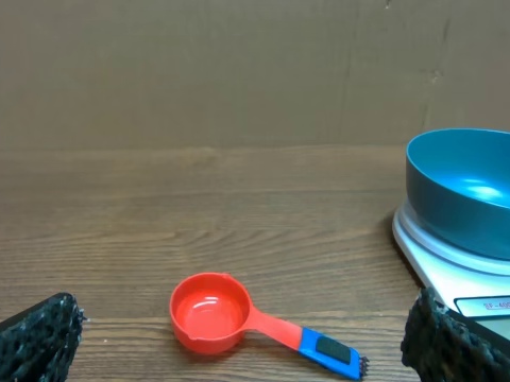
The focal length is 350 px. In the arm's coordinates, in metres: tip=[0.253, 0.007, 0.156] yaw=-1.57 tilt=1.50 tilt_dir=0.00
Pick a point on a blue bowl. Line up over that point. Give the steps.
Blue bowl: at (496, 181)
Where the gripper would land: below the picture
Error right in the picture ≈ 0.273 m
Error up in the picture ≈ 0.268 m
Picture right, in the arm's axes = (cos(yaw), sin(yaw)) = (cos(-1.57), sin(-1.57)) = (0.001, -1.000)
Picture up, in the arm's axes = (-sin(yaw), cos(yaw)) = (1.000, 0.001)
Move = error right * picture right + error up * picture up = 0.273 * (0.001, -1.000) + 0.268 * (1.000, 0.001) = (0.268, -0.273) m
New position = tip + move = (0.253, 0.007) + (0.268, -0.273) = (0.521, -0.266) m
Distance to move = sqrt(0.268^2 + (-0.273)^2) = 0.383 m
Lined up before the move (within 0.02 m)? 0.383 >= 0.02, so no
